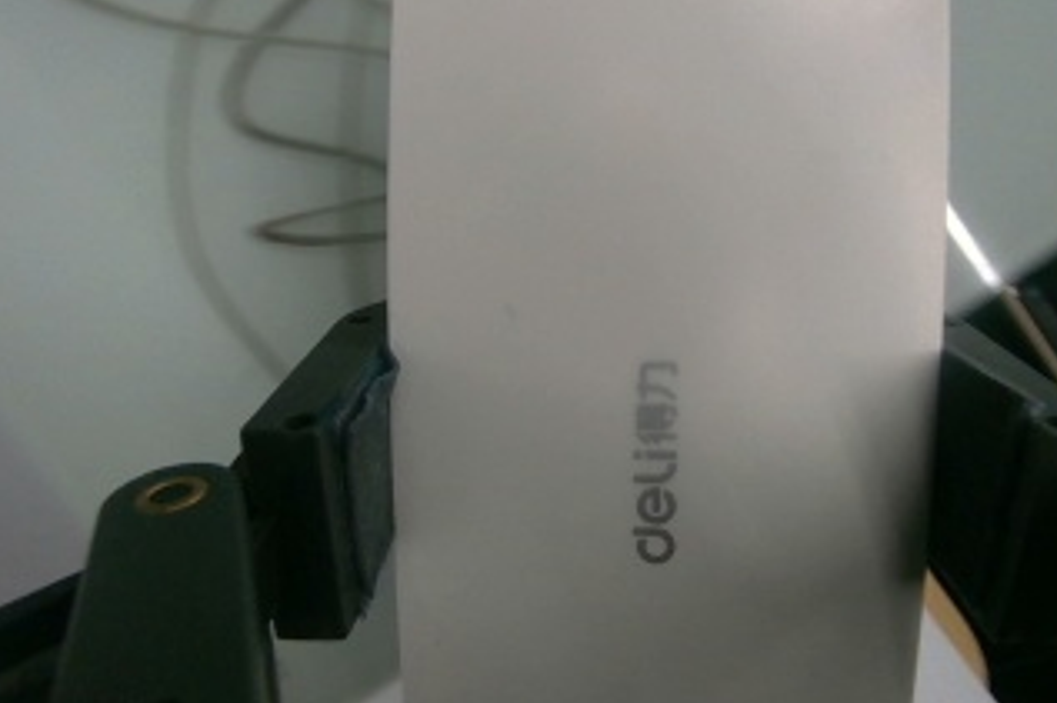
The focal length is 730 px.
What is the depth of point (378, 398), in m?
0.08
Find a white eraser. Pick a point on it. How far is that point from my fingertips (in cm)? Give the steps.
Where the fingertips would meet: at (642, 371), depth ≈ 11.2 cm
White eraser: at (671, 88), depth ≈ 7.8 cm
Ahead = object depth - fingertip depth = 7.8 - 11.2 = -3.4 cm
Right of the fingertips ≈ 0.0 cm
Down from the fingertips ≈ -3.3 cm
Total distance = √(ahead² + right² + down²) = √((-3.4)² + 0.0² + (-3.3)²) = 4.7 cm
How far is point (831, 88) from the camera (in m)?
0.08
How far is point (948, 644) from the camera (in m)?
0.37
